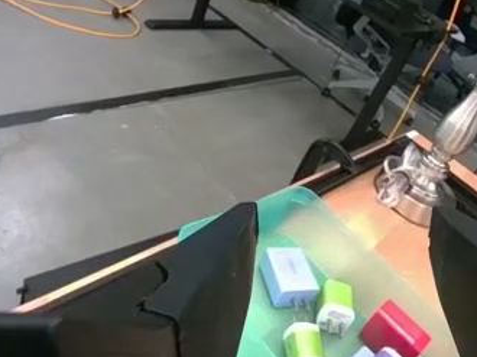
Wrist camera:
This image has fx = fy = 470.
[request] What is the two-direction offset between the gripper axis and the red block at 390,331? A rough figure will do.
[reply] Go 8 cm to the right and 26 cm down.
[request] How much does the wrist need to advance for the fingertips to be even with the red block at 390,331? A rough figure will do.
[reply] Estimated 26 cm.
